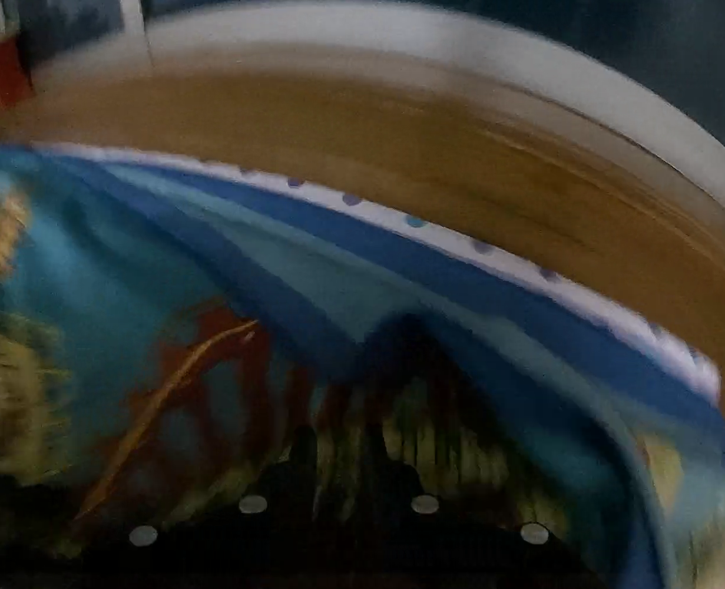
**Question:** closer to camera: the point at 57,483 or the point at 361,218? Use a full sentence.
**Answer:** When the point at 57,483 and the point at 361,218 are compared by distance to the camera, the closer is the point at 57,483.

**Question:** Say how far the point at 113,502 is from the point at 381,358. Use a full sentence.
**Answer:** The distance of the point at 113,502 from the point at 381,358 is about 128mm.

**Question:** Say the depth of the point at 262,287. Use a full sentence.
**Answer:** Relative to the camera, the point at 262,287 sits at a depth of 174mm.

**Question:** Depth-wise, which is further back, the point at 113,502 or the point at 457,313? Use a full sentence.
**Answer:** Of the point at 113,502 and the point at 457,313, the camera is farther from the point at 457,313.

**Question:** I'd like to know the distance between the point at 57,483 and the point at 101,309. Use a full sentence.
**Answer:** The actual distance between the point at 57,483 and the point at 101,309 is close to 98mm.

